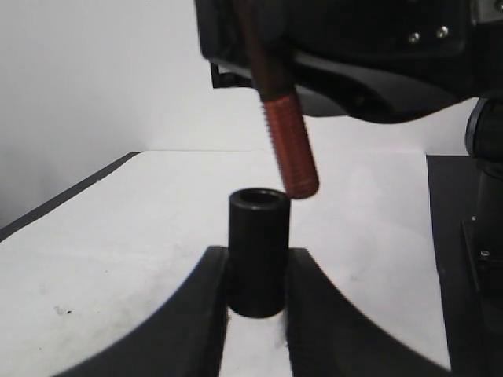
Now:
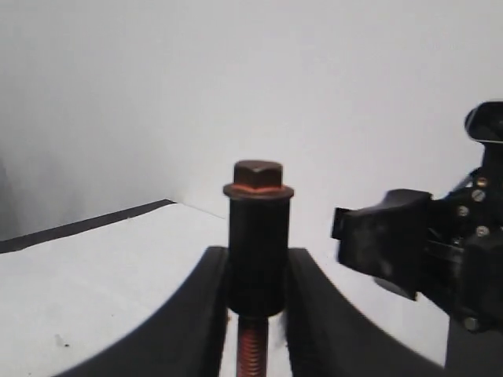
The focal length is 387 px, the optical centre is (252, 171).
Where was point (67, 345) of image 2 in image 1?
[69, 312]
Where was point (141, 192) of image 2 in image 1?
[104, 152]
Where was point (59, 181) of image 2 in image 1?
[21, 170]
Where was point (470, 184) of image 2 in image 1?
moved
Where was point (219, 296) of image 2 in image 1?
on the gripper
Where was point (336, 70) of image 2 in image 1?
out of view
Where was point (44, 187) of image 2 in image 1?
[9, 181]
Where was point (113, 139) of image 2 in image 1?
[54, 109]
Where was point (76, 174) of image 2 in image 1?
[34, 157]
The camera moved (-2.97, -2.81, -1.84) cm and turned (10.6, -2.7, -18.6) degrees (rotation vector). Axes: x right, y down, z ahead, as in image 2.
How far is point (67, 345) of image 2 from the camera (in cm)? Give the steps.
Same point in image 1: (69, 312)
Lens distortion: small
Corrected for the turn = (69, 312) rotated by (-10.6, 2.7, 18.6) degrees = (30, 325)
Shift in x = 30 − 67 = -37 px
Pixels from centre = 30 − 252 = -222 px
Depth = (focal length × move right − pixels from centre × move ahead) / shift = (387 × (-2.97) − (-222) × (-1.84)) / (-37) = (-1149.39 − 408.48) / (-37) = -1557.87 / (-37) = 42.1 cm
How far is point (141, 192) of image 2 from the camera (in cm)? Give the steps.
Same point in image 1: (104, 152)
Lens distortion: small
Corrected for the turn = (104, 152) rotated by (-10.6, 2.7, 18.6) degrees = (127, 180)
Shift in x = 127 − 141 = -14 px
Pixels from centre = 127 − 252 = -125 px
Depth = (focal length × move right − pixels from centre × move ahead) / shift = (387 × (-2.97) − (-125) × (-1.84)) / (-14) = (-1149.39 − 230) / (-14) = -1379.39 / (-14) = 98.5 cm
